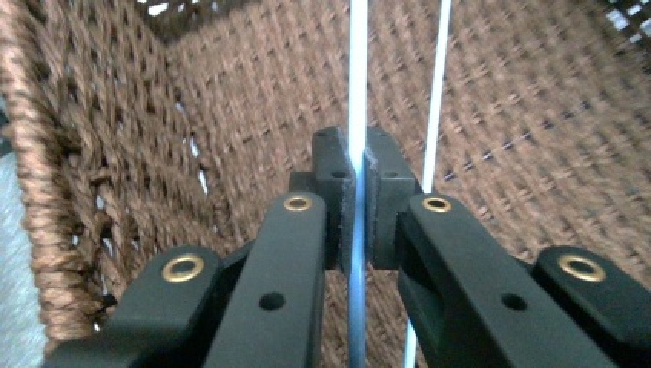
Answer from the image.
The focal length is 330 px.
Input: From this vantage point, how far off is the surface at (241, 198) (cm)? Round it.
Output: Depth: 19 centimetres.
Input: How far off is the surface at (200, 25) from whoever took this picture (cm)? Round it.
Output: 22 centimetres, roughly.
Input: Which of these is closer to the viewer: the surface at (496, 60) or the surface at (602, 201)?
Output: The surface at (602, 201) is nearer the lens.
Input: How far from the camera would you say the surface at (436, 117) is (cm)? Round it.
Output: Roughly 19 centimetres.
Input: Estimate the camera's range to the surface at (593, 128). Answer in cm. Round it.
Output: Somewhere near 18 centimetres.
